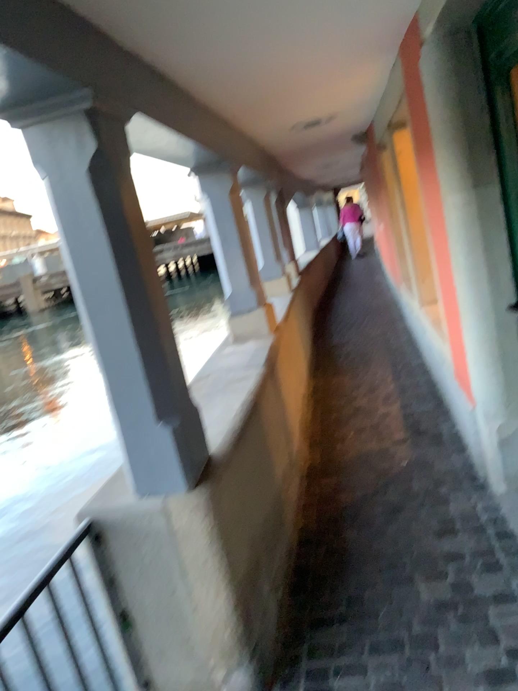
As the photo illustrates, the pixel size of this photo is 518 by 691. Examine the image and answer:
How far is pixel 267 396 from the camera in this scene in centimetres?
256

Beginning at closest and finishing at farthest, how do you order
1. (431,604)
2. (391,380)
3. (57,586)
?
(57,586)
(431,604)
(391,380)

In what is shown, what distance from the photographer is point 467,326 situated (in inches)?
104

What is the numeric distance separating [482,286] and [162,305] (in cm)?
148

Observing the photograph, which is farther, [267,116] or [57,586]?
[267,116]

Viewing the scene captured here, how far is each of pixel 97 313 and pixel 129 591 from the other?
0.89m

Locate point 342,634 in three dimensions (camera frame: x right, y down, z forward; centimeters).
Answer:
(29, 102, 200)

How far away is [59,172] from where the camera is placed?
157 cm

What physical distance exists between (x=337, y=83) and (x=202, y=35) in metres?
1.66

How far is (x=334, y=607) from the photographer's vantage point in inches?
84.2

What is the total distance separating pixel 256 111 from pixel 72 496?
8.15 feet

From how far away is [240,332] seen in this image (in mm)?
3629

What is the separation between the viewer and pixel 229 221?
12.2ft

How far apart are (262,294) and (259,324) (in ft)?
0.74

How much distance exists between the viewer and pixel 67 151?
1549mm

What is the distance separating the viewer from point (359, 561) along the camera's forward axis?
7.71 ft

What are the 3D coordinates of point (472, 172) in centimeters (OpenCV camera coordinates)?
(85, -66, 230)

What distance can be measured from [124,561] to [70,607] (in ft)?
0.94

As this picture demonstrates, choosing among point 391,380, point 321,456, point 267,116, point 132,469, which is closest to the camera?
point 132,469

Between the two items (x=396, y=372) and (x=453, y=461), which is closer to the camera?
(x=453, y=461)

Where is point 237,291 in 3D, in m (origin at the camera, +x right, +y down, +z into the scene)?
(-0.13, -0.30, 3.74)

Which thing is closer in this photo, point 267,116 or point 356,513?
point 356,513

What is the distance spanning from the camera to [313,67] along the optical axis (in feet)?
9.76
